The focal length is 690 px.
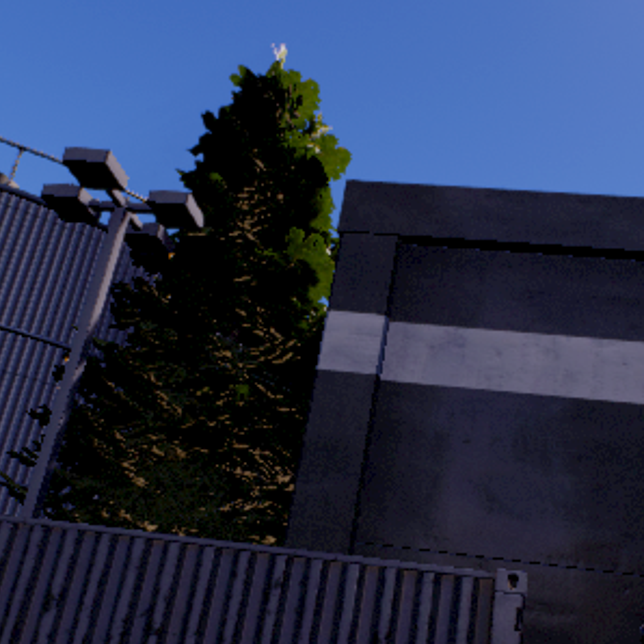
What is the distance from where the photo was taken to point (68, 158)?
11.1 meters

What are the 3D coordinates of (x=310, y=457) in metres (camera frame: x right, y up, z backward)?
(-0.15, -2.02, -10.10)

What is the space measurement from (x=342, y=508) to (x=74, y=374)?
444 cm

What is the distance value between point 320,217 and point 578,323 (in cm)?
678

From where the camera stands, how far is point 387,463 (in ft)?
32.9

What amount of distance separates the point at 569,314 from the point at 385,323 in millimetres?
2885

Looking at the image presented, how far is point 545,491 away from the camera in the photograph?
9367 millimetres

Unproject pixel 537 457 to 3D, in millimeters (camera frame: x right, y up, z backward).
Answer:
(3157, -1973, -9636)

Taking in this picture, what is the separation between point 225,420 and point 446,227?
4.74m

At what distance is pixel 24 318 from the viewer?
15.7 m

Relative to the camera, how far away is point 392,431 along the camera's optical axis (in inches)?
404

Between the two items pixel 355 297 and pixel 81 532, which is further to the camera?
pixel 355 297

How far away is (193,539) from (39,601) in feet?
4.12

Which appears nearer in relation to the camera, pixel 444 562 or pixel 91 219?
pixel 444 562

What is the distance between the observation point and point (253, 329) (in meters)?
14.7

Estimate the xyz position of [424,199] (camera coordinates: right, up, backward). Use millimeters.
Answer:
(1755, 1951, -11774)

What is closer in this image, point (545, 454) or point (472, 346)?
point (545, 454)

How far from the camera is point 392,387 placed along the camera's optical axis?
10590 mm

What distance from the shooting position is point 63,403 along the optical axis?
10.6 m

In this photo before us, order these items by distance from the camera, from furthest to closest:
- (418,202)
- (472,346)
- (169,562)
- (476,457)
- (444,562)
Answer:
(418,202) → (472,346) → (476,457) → (444,562) → (169,562)

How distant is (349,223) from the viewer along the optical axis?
38.8 ft

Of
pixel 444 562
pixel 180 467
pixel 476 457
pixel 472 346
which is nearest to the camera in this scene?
pixel 444 562

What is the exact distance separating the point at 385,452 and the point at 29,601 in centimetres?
576
